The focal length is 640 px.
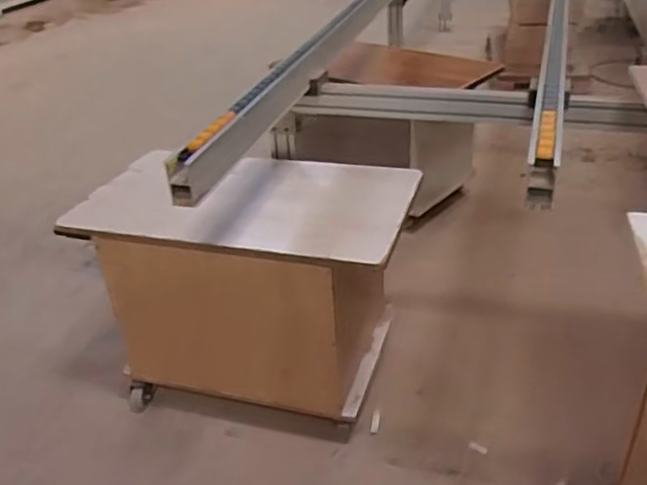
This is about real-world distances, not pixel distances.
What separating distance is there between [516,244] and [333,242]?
1.275 m

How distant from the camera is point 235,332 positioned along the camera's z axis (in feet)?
5.241

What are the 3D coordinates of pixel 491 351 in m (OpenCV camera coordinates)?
(0.494, 0.322, 1.890)

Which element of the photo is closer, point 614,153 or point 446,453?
point 446,453

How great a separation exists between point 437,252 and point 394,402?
831mm

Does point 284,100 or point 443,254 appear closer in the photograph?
point 284,100

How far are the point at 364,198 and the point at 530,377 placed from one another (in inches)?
27.29

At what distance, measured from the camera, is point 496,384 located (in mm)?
1773

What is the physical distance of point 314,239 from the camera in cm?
148.9

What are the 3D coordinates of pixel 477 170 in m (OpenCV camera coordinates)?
(0.636, -0.299, 2.645)

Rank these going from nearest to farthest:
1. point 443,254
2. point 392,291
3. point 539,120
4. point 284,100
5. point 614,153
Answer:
point 539,120 → point 284,100 → point 392,291 → point 443,254 → point 614,153

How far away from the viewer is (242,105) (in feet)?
4.417

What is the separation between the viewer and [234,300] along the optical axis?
157.2 centimetres

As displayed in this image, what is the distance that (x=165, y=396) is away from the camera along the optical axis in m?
1.780

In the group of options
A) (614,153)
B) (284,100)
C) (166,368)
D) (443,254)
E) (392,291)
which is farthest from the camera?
(614,153)

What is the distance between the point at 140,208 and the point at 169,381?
47.4 centimetres

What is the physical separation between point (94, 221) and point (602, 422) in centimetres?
138.7

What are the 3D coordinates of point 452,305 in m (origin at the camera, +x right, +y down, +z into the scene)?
(0.430, 0.210, 2.142)

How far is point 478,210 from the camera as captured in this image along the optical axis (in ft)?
8.680

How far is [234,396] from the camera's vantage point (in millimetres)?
1659

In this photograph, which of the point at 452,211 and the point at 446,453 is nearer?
the point at 446,453

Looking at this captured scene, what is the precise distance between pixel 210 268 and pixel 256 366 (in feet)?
0.877

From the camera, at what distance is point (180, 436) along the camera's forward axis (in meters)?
1.718
